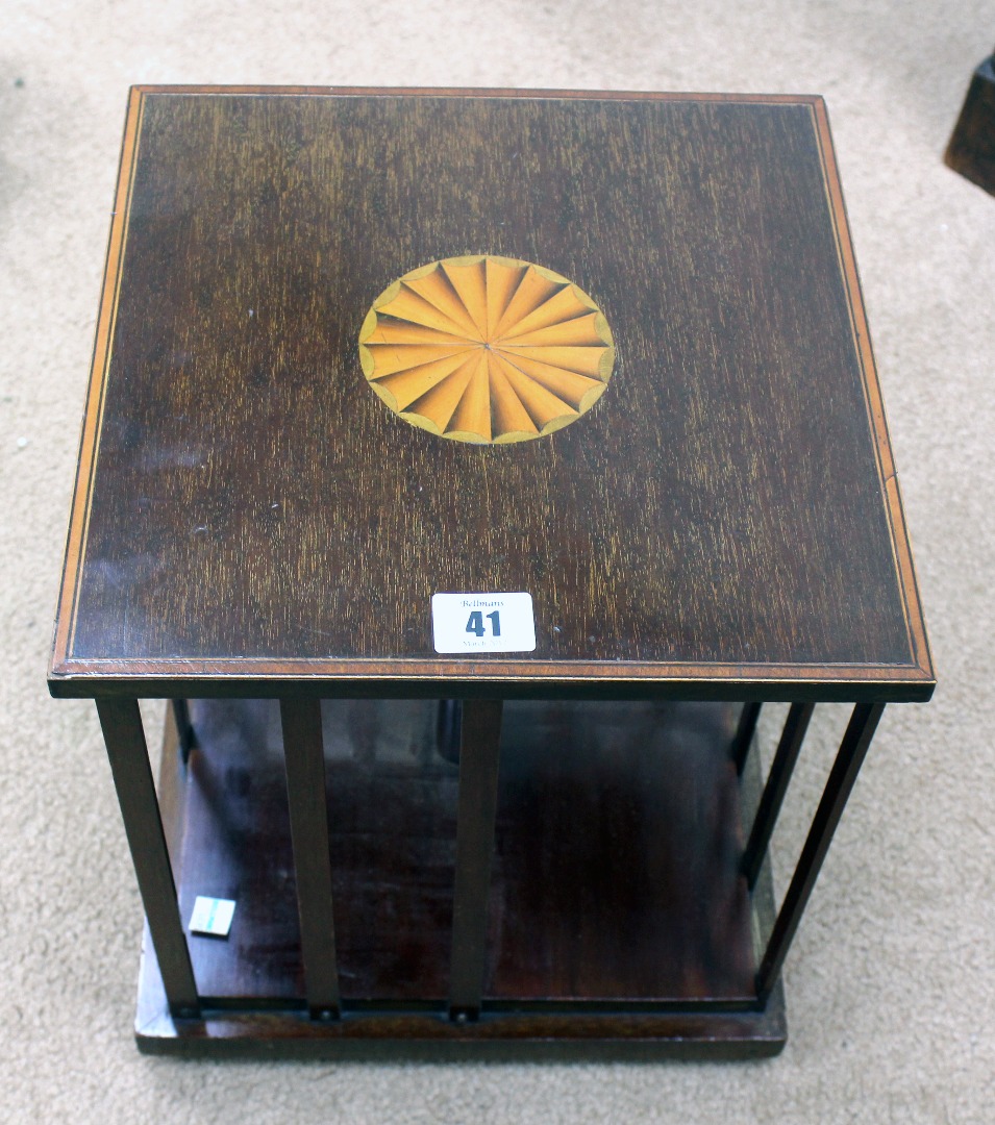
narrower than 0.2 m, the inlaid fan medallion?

Yes.

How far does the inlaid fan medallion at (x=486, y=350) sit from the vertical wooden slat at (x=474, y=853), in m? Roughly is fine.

0.22

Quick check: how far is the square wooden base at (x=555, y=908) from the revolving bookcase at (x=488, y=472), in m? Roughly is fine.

0.29

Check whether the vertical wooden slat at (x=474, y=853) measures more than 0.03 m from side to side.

No.

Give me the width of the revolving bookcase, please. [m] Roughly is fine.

0.38

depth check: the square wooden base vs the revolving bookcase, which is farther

square wooden base

